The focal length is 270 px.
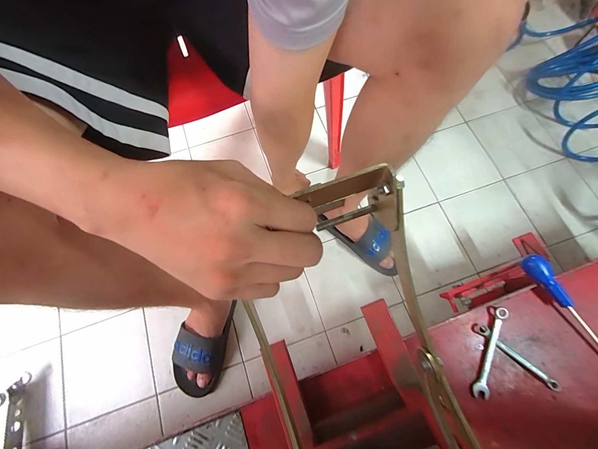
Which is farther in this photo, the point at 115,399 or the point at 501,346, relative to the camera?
the point at 115,399

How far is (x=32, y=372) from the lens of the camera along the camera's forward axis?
0.586m

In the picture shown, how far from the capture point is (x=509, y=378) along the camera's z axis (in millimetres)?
416

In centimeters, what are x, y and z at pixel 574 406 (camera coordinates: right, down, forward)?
(41.1, 27.0, 39.5)

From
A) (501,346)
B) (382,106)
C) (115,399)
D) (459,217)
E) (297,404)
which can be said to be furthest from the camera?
(459,217)

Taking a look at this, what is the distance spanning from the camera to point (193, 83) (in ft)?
1.177

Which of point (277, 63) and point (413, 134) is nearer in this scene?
point (277, 63)

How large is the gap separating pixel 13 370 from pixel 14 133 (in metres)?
0.749

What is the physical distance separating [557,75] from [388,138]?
0.811 metres

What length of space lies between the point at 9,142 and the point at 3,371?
0.770 metres

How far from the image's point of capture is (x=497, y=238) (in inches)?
26.06

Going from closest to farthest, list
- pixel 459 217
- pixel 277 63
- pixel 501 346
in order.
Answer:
pixel 277 63 < pixel 501 346 < pixel 459 217

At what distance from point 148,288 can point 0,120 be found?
0.294 meters

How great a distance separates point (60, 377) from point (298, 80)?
797 millimetres

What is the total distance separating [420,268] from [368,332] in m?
0.202

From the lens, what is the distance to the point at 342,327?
0.615m

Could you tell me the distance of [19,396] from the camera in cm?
56.1

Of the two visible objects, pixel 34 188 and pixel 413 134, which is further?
pixel 413 134

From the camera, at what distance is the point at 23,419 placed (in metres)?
0.553

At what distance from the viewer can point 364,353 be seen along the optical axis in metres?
0.591

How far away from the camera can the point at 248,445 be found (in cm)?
40.2

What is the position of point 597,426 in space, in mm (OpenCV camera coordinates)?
(433, 293, 385)

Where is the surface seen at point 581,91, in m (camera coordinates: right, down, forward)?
(0.738, -0.348, 0.693)
